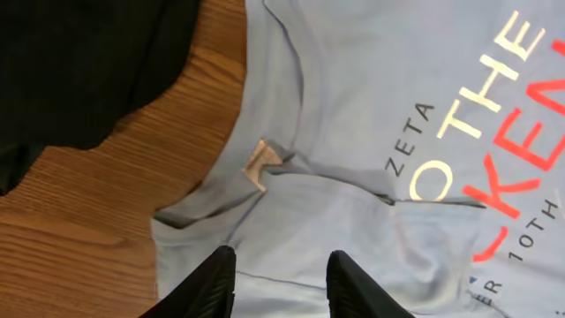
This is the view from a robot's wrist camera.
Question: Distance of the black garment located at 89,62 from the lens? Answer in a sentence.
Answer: That's 15.7 centimeters.

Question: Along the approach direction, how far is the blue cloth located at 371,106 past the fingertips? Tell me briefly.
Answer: 13.8 centimeters forward.

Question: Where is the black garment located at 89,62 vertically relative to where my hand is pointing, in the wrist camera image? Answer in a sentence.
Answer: Shift 5.2 centimeters up to line up.

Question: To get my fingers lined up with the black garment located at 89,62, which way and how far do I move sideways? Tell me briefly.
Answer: Around 10.7 centimeters left.

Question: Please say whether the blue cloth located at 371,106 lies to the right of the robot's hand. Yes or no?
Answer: yes

